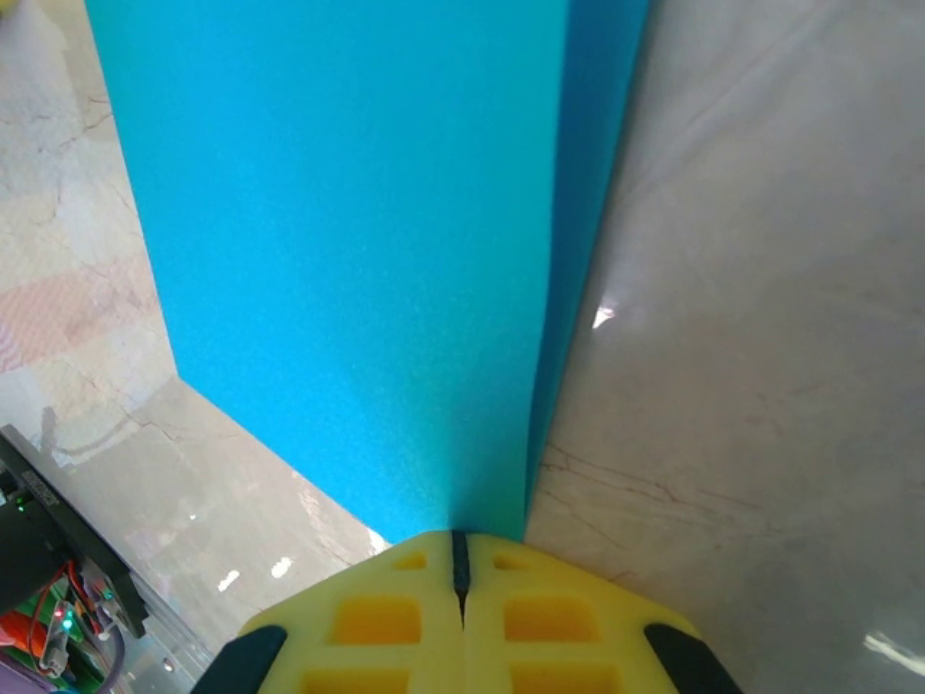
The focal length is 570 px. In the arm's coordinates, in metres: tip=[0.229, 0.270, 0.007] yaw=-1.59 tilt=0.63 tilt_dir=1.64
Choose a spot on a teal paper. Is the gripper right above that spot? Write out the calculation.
Teal paper: pixel (349, 184)
Going straight down, the gripper lands at: (471, 556)
Error right in the picture ≈ -0.020 m
Error up in the picture ≈ 0.058 m
Picture right, in the arm's axes = (cos(yaw), sin(yaw)) = (cos(-1.59), sin(-1.59)) = (-0.019, -1.000)
Picture up, in the arm's axes = (-sin(yaw), cos(yaw)) = (1.000, -0.019)
Move = error right × picture right + error up × picture up = -0.020 × (-0.019, -1.000) + 0.058 × (1.000, -0.019) = (0.058, 0.019) m
Target = tip + move = (0.229, 0.270) + (0.058, 0.019) = (0.287, 0.289) m
Length of the move = √(0.058² + 0.019²) = 0.061 m
Lined up (within 0.02 m)? 0.061 ≥ 0.02, so no
